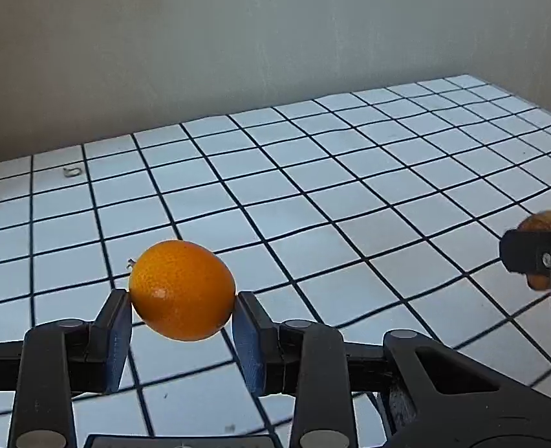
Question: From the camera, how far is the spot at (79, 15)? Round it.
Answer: Its depth is about 15 inches.

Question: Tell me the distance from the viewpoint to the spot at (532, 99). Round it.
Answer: It's 27 inches away.

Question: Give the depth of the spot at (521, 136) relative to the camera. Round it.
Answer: Estimated at 17 inches.

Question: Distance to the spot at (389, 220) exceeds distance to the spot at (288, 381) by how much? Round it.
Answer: Just about 9 inches.

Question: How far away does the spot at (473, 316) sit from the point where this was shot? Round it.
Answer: 10 inches from the camera.

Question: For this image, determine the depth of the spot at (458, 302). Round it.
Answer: Close to 10 inches.

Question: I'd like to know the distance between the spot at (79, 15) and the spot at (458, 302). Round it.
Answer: The distance is about 15 inches.

